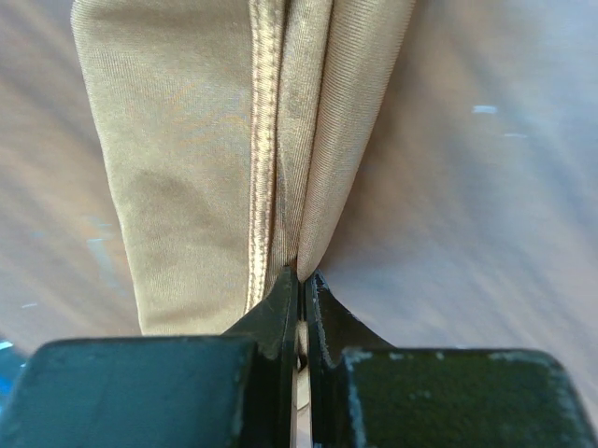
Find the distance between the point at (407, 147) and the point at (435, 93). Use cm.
1.8 cm.
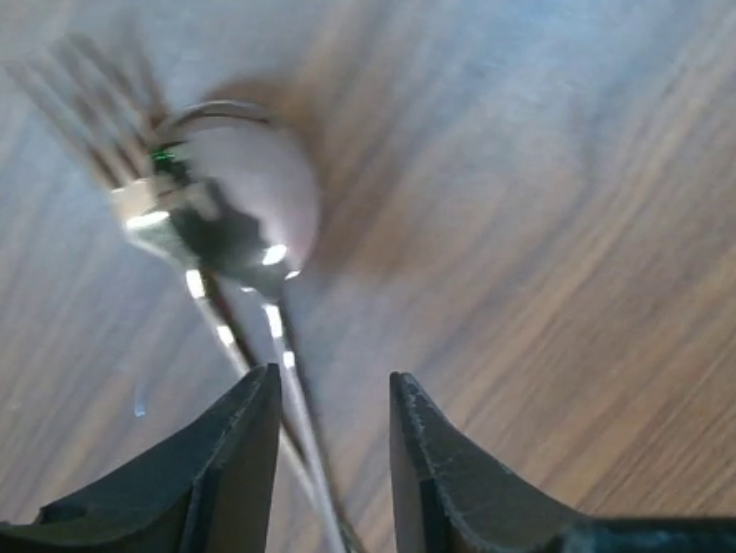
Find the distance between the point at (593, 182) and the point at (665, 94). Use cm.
2.8 cm.
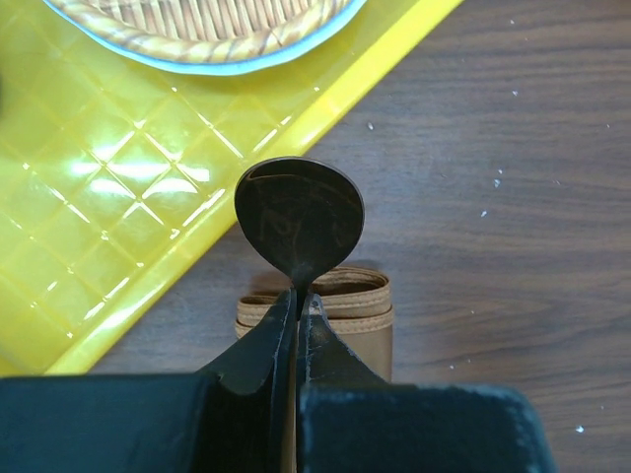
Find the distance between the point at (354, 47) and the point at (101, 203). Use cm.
16.2 cm.
